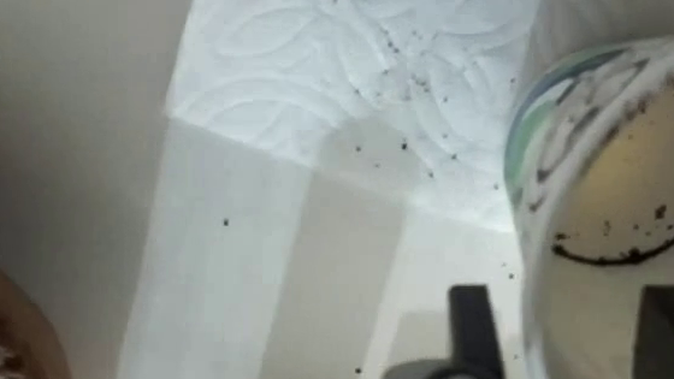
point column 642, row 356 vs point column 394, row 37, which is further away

Point column 394, row 37.

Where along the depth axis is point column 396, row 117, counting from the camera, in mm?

242 mm.

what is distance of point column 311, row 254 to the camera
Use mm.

253 mm.

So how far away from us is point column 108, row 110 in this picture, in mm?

245 mm.

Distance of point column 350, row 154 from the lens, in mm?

246 mm.

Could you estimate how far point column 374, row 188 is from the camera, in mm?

248 mm.

